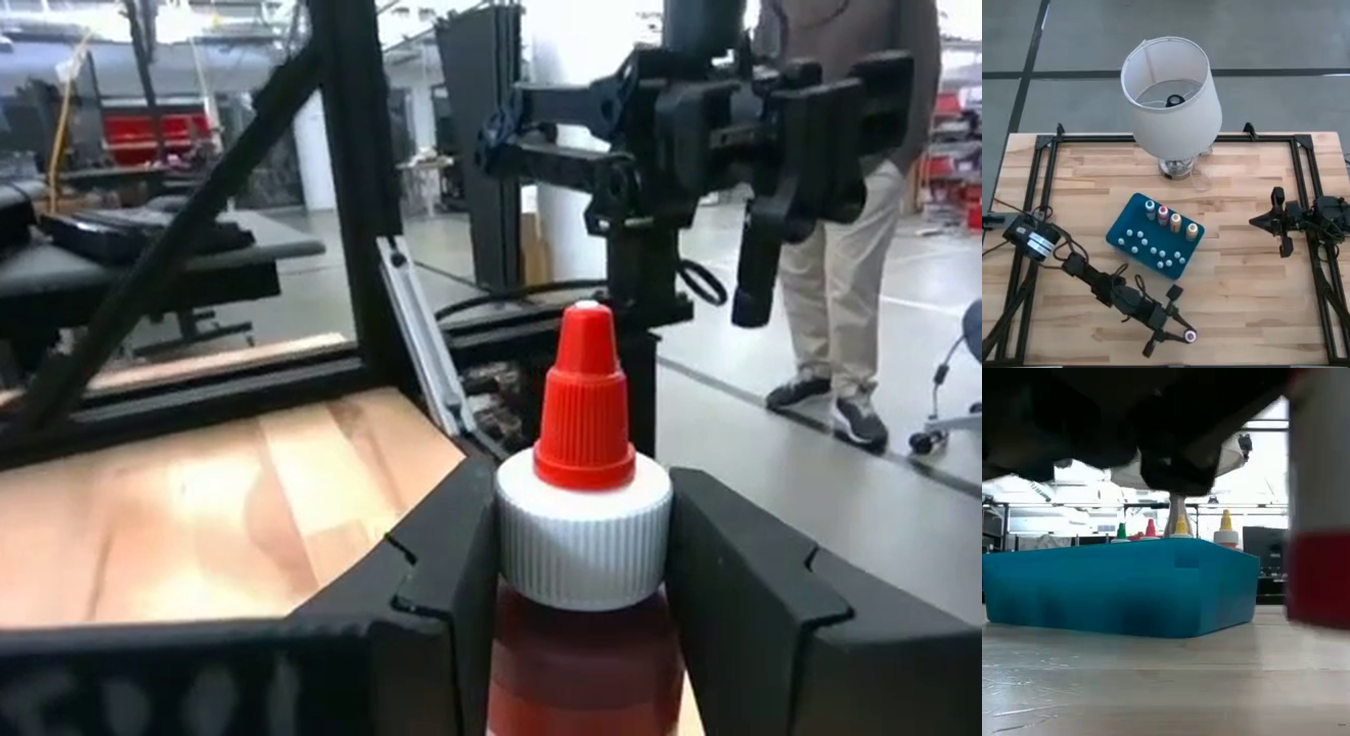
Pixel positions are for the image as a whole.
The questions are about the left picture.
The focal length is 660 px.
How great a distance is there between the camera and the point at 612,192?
563 mm

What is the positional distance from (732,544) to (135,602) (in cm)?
27.3

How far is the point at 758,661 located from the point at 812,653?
12 mm

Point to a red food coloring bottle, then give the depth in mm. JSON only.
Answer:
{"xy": [580, 536], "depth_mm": 88}

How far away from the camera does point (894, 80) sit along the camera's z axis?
0.420 m

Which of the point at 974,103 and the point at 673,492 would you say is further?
the point at 974,103

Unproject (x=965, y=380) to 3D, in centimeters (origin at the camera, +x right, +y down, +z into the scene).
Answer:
(172.9, 4.1, 230.8)

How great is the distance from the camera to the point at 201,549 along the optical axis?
12.06 inches

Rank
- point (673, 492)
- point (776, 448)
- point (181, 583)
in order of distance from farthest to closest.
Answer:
point (776, 448), point (181, 583), point (673, 492)

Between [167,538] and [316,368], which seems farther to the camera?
[316,368]

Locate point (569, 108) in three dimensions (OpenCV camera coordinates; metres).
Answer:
(0.074, -0.242, 0.613)

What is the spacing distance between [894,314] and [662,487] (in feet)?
12.711

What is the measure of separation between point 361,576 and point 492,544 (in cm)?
2.9

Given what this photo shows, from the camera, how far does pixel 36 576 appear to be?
29.7 centimetres

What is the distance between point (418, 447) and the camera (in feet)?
1.286

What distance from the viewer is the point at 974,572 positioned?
1455mm

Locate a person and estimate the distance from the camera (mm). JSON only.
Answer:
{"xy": [849, 244], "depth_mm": 2001}

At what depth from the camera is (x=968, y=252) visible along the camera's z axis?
4579 millimetres

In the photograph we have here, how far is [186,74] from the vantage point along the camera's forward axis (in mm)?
4238
